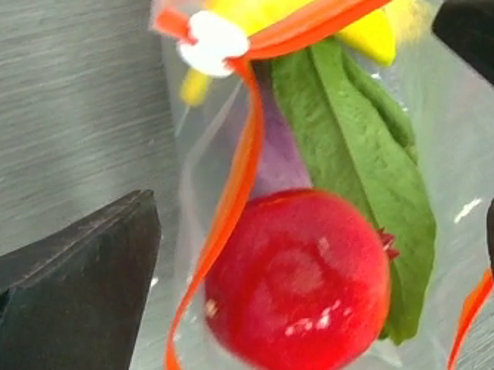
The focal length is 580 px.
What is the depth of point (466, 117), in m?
0.452
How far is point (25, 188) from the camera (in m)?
0.305
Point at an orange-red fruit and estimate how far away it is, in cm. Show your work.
Position in the image: (298, 278)
Opposite edges: (257, 368), (349, 204)
Size in the image = √((349 - 257)² + (368 - 204)²) = 188 px
Actual size ≈ 7.4 cm
Depth = focal length · actual size / size in the image = 580 · 7.4 / 188 = 22.8 cm
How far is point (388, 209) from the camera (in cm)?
30.3
